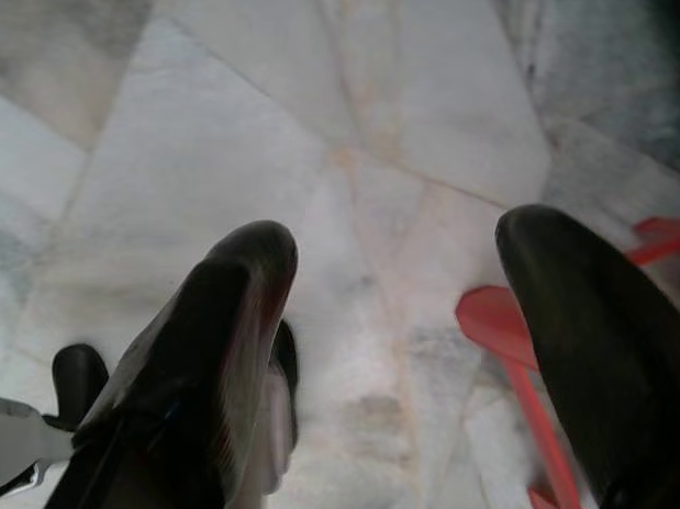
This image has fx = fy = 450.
<question>What depth would a depth sensor at the camera report for pixel (133,199) (cm)?</question>
<answer>approximately 64.2 cm</answer>
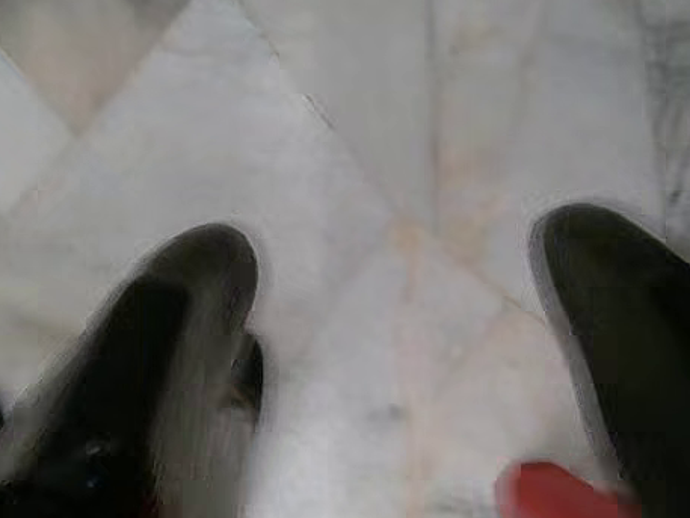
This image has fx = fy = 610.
<question>What depth would a depth sensor at the camera report for pixel (68,104) (cm)?</question>
<answer>approximately 64.3 cm</answer>
